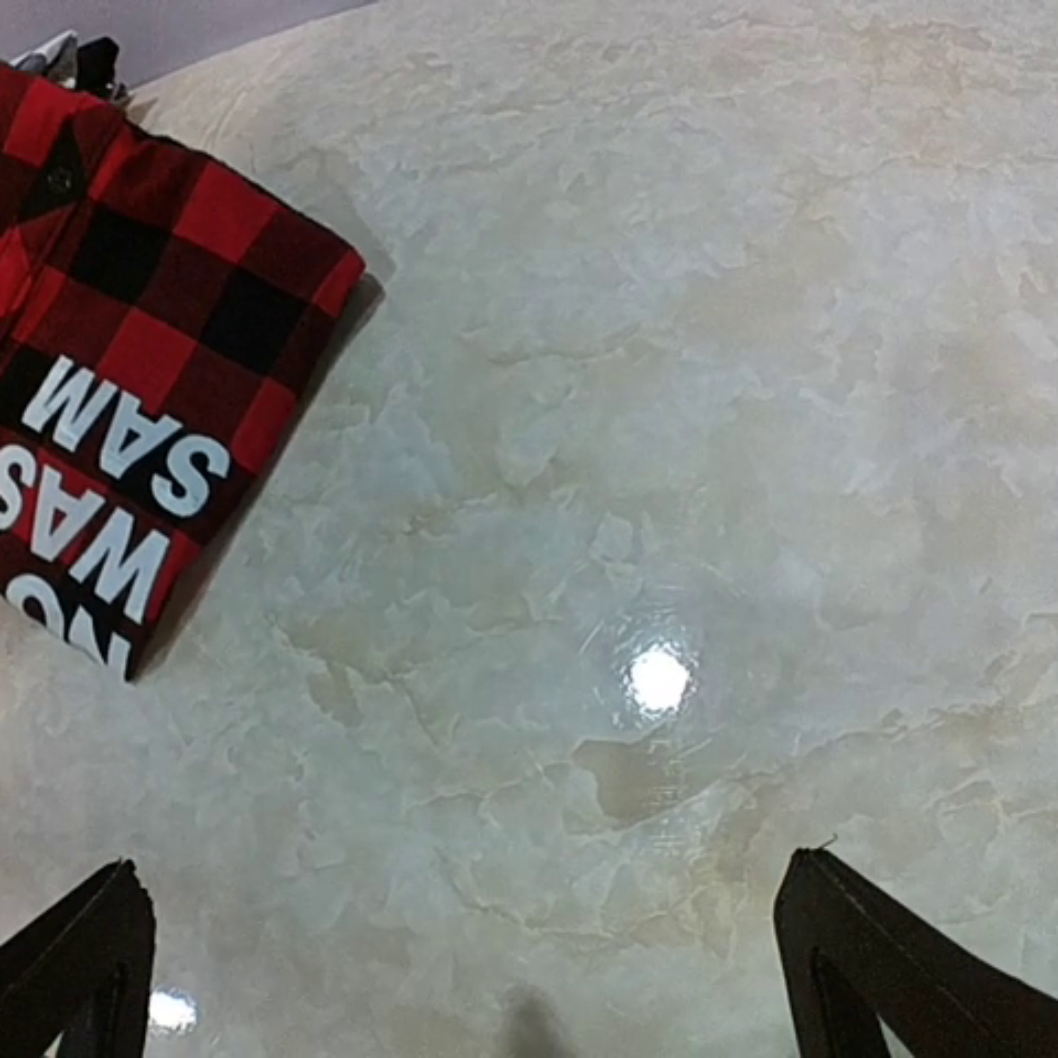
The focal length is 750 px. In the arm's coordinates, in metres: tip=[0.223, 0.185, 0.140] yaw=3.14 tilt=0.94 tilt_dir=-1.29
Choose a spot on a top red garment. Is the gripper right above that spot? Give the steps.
Top red garment: pixel (49, 342)
Spot straight below the gripper: (628, 881)
Error right in the picture ≈ -0.212 m
Error up in the picture ≈ 0.215 m
Picture right, in the arm's axes = (cos(yaw), sin(yaw)) = (cos(3.14), sin(3.14)) = (-1.000, 0.002)
Picture up, in the arm's axes = (-sin(yaw), cos(yaw)) = (-0.002, -1.000)
Move = error right × picture right + error up × picture up = -0.212 × (-1.000, 0.002) + 0.215 × (-0.002, -1.000) = (0.212, -0.215) m
Goal = tip + move = (0.223, 0.185) + (0.212, -0.215) = (0.435, -0.030) m
Length of the move = √(0.212² + (-0.215)²) = 0.302 m
Lined up (within 0.02 m)? 0.302 ≥ 0.02, so no
